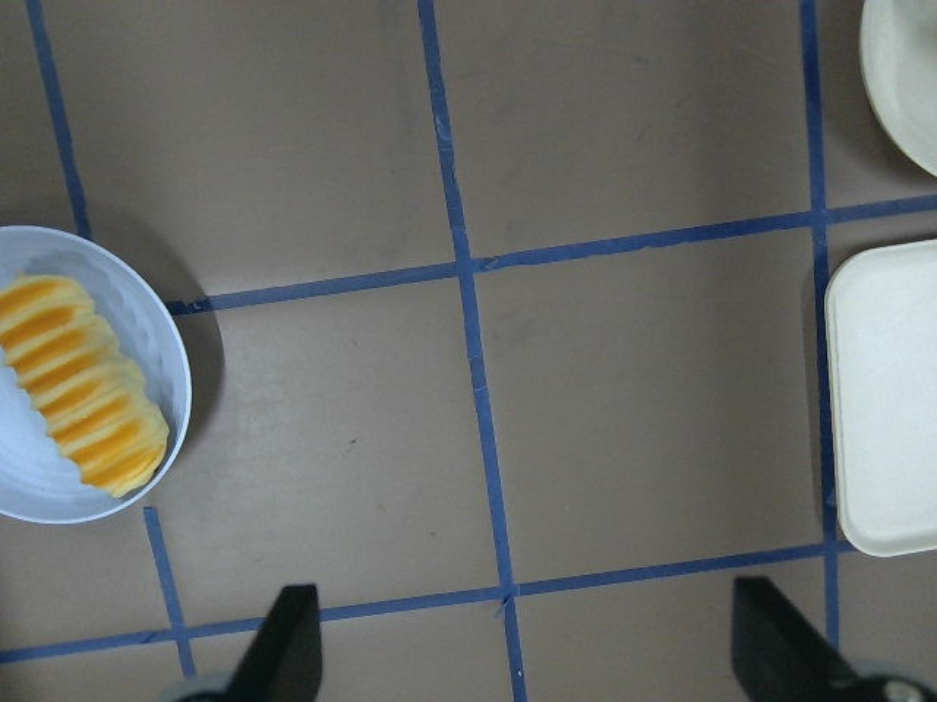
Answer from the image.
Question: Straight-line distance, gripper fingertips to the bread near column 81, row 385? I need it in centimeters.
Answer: 37.3 centimetres

